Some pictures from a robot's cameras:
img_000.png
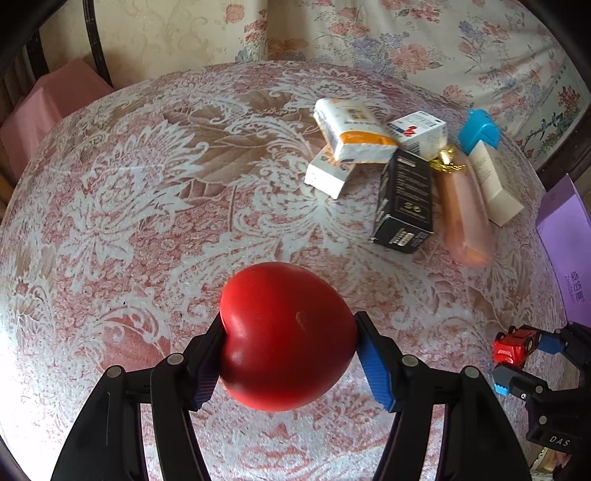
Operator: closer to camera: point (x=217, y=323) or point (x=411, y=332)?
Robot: point (x=217, y=323)
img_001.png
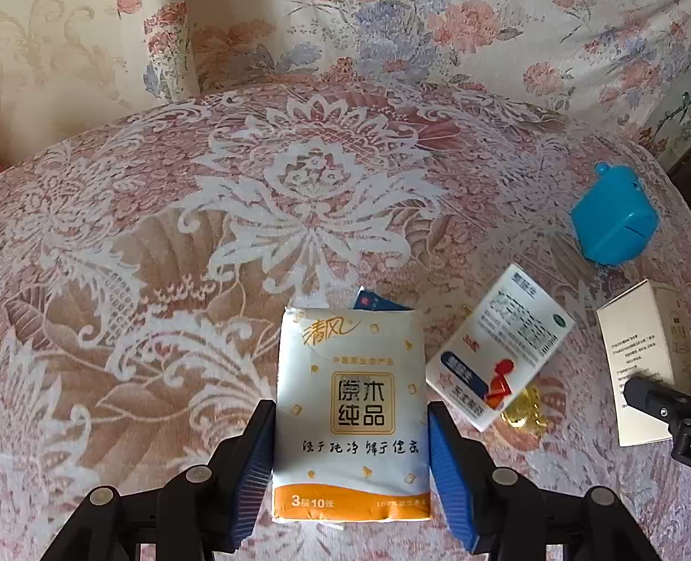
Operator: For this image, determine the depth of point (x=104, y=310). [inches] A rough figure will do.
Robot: 7
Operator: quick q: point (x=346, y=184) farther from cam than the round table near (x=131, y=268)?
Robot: Yes.
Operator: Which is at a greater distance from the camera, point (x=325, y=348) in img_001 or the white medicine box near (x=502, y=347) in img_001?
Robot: white medicine box near (x=502, y=347) in img_001
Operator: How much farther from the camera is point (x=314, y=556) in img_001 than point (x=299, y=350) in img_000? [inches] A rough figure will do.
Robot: 2
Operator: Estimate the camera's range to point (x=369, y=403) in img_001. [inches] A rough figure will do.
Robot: 4
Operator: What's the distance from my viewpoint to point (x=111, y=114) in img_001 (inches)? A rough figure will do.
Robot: 19
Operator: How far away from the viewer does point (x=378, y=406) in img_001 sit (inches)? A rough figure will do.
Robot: 4
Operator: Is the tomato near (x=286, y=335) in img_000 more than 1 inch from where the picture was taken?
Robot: Yes.
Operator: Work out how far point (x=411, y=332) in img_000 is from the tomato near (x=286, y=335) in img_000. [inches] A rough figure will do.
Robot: 5
